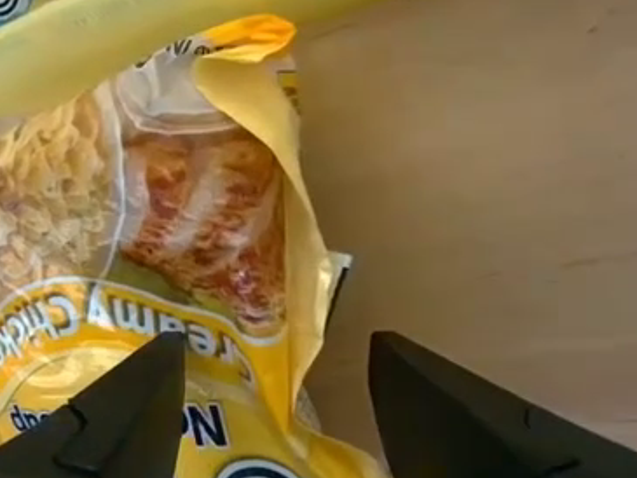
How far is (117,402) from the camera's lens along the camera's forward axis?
70 mm

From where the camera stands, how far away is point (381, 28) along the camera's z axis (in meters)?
0.12

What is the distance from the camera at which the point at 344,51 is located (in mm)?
126

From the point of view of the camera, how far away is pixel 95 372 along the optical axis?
0.349ft

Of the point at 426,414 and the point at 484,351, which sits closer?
the point at 426,414

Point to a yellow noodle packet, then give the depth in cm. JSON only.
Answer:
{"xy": [121, 285], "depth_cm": 10.1}

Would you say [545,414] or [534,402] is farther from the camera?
[534,402]

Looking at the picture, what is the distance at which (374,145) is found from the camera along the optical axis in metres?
0.13

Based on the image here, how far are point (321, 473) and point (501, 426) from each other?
0.145ft

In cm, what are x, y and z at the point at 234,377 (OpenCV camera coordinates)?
(-1.6, 2.5, 10.2)

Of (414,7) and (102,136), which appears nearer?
(102,136)

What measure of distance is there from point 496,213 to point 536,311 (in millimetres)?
21

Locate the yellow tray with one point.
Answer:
[67,13]

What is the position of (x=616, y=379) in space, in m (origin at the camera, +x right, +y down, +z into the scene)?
(0.057, 0.027, 0.118)

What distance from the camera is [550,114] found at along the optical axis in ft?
0.37

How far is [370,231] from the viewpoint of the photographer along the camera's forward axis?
0.431ft

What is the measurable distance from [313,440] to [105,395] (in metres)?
0.04

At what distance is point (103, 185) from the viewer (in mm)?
97
